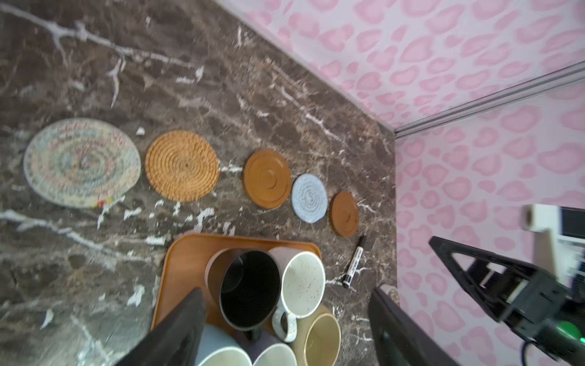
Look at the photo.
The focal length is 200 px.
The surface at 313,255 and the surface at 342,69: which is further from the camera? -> the surface at 342,69
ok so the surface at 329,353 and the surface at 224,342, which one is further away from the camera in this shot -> the surface at 329,353
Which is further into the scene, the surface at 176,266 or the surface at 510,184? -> the surface at 510,184
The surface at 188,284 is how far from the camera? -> about 30.6cm
